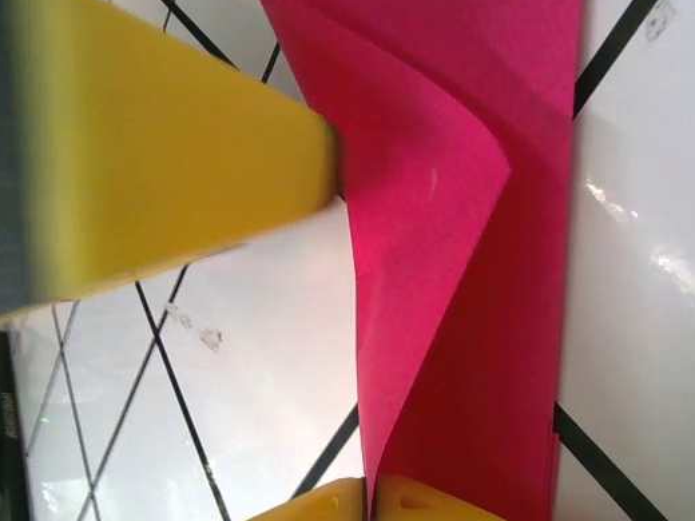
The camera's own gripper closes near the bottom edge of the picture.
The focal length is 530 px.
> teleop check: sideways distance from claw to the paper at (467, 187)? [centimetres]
Lining my fingers up with the paper at (467, 187) takes a sideways move of 1.7 cm to the right.
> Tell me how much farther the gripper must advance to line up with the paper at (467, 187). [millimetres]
Along the gripper's pointing direction, the paper at (467, 187) lies ahead of the fingertips by 24 mm.
